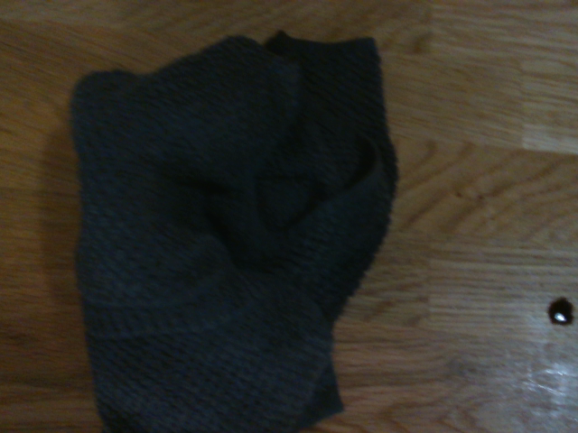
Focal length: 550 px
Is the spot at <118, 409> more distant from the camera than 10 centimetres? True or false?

True.

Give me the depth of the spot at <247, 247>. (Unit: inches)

10.6 inches.

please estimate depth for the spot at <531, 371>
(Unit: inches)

10.8 inches.

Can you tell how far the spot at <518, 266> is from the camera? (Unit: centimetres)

28.6 centimetres.

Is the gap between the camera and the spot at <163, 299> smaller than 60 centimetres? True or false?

True.

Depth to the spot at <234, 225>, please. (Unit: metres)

0.271 metres.

